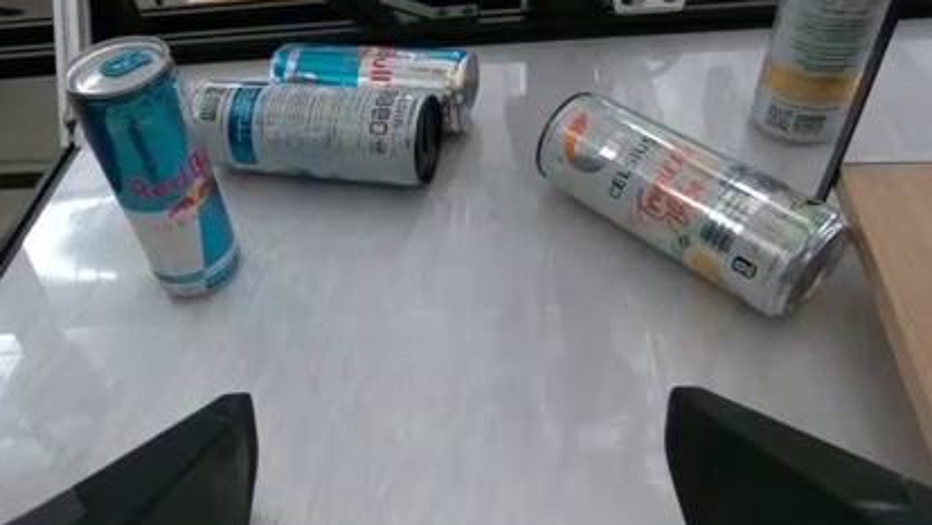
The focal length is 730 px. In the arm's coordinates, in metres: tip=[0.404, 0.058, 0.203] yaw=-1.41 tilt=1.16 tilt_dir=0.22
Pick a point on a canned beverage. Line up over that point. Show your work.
Canned beverage: at (750, 235)
Going straight down, the gripper lands: below the image
Gap right in the image ≈ 0.137 m
Gap up in the image ≈ 0.197 m
Image right, in the arm's axes = (cos(yaw), sin(yaw)) = (cos(-1.41), sin(-1.41)) = (0.160, -0.987)
Image up, in the arm's axes = (-sin(yaw), cos(yaw)) = (0.987, 0.160)
Move = gap right × image right + gap up × image up = 0.137 × (0.160, -0.987) + 0.197 × (0.987, 0.160) = (0.216, -0.104) m
Goal = tip + move = (0.404, 0.058) + (0.216, -0.104) = (0.620, -0.046) m
Length of the move = √(0.216² + (-0.104)²) = 0.240 m
Already lined up (within 0.02 m)? 0.240 ≥ 0.02, so no
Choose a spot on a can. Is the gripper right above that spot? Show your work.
Can: at (352, 134)
Going straight down, the gripper lands: below the image
Gap right in the image ≈ -0.052 m
Gap up in the image ≈ 0.313 m
Image right, in the arm's axes = (cos(yaw), sin(yaw)) = (cos(-1.41), sin(-1.41)) = (0.160, -0.987)
Image up, in the arm's axes = (-sin(yaw), cos(yaw)) = (0.987, 0.160)
Move = gap right × image right + gap up × image up = -0.052 × (0.160, -0.987) + 0.313 × (0.987, 0.160) = (0.301, 0.101) m
Goal = tip + move = (0.404, 0.058) + (0.301, 0.101) = (0.705, 0.159) m
Length of the move = √(0.301² + 0.101²) = 0.317 m
Lined up (within 0.02 m)? 0.317 ≥ 0.02, so no
